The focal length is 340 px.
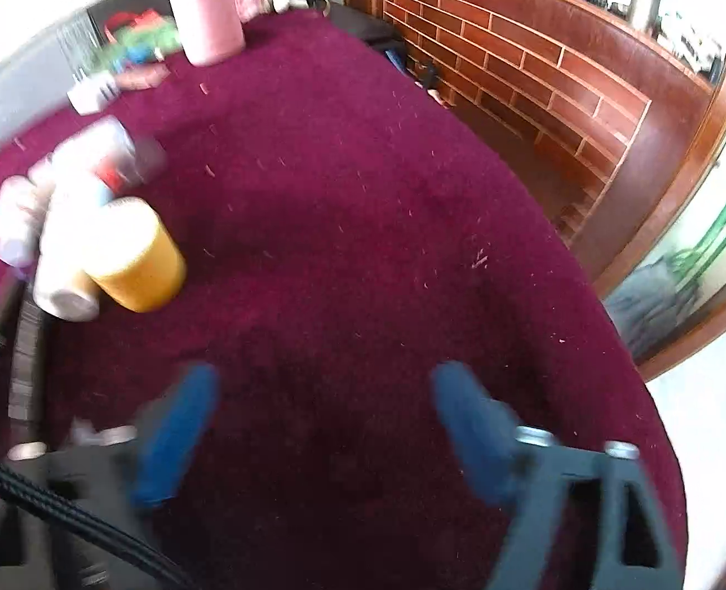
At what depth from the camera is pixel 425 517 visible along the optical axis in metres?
0.098

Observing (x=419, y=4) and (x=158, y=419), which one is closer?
(x=158, y=419)

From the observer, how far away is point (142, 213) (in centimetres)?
12.1

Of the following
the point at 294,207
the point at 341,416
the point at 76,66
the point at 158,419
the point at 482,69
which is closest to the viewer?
the point at 158,419

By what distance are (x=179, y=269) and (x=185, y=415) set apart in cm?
8.2

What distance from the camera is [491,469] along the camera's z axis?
0.071 metres

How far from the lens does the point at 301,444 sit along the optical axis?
4.34 inches

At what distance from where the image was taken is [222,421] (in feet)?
0.368

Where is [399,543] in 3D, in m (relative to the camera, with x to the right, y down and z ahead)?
(0.015, 0.084, 0.094)

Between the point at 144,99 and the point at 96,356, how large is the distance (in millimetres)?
257

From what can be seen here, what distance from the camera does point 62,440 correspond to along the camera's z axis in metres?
0.098

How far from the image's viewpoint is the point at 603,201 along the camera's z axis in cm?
54.9

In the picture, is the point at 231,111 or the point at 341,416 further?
the point at 231,111

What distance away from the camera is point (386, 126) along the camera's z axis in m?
0.197

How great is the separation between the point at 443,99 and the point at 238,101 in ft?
2.730

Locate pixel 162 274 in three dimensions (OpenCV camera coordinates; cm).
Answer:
(-8.4, -0.8, 12.7)

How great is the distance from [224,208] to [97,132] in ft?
0.392

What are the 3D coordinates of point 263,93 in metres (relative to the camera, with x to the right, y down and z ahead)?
(-0.073, -0.156, 0.223)

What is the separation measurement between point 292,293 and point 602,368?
143mm

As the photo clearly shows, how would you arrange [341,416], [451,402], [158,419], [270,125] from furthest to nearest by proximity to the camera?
[270,125] → [341,416] → [451,402] → [158,419]

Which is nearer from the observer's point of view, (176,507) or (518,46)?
(176,507)

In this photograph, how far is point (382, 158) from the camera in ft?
0.595

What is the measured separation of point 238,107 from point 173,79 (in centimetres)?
13.0
